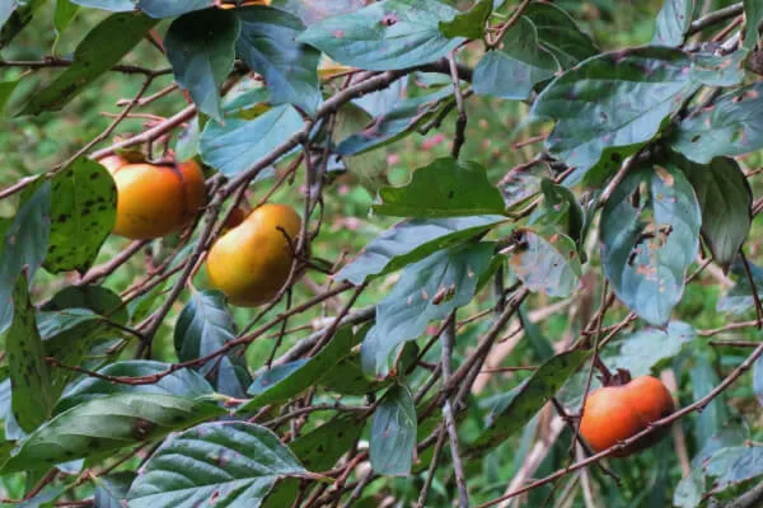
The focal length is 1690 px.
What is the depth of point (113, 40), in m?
1.089
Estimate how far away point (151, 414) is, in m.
1.053
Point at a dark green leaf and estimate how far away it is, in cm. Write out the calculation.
Pixel: (412, 244)
Edges: (335, 276), (505, 217)
Apparent size = √((505 − 335)² + (276 − 217)²) = 180 px
Real size ≈ 11.0 cm
Depth = focal length × real size / apparent size = 1690 × 11.0 / 180 = 103.3 cm
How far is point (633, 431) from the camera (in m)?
1.280
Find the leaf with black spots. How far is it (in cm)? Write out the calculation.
Pixel: (650, 240)
Edges: (644, 319), (656, 164)
Apparent size = √((656 − 644)² + (319 − 164)²) = 155 px
Real size ≈ 9.0 cm
Depth = focal length × real size / apparent size = 1690 × 9.0 / 155 = 98.1 cm
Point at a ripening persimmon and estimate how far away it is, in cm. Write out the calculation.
Pixel: (154, 196)
Edges: (117, 196), (205, 196)
Apparent size = 205 − 117 = 88 px
Real size ≈ 6.6 cm
Depth = focal length × real size / apparent size = 1690 × 6.6 / 88 = 126.8 cm
